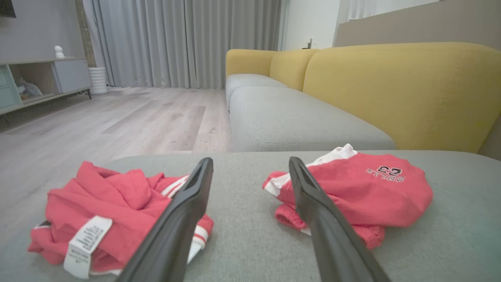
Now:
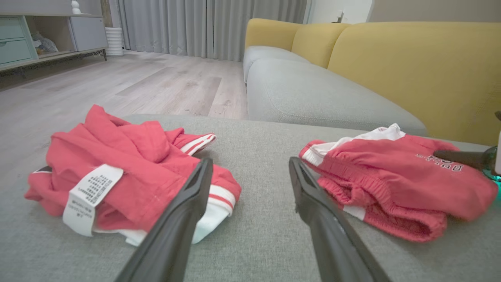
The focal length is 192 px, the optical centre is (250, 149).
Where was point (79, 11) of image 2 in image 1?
[62, 55]
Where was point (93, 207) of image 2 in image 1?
[89, 254]
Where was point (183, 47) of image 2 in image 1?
[166, 80]
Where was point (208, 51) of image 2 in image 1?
[191, 81]
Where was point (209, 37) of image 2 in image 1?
[191, 69]
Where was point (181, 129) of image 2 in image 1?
[162, 174]
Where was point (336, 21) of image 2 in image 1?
[306, 47]
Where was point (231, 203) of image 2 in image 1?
[204, 237]
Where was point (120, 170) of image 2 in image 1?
[110, 220]
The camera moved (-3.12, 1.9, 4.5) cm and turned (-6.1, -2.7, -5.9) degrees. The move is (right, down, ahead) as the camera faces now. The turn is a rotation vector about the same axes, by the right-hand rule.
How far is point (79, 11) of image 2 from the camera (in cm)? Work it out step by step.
Match in image 1: (62, 55)
Lens distortion: too large to triangulate
Depth by eye: about 196.0 cm
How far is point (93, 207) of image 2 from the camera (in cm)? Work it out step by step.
Match in image 1: (89, 254)
Lens distortion: too large to triangulate
Depth by eye: about 13.7 cm
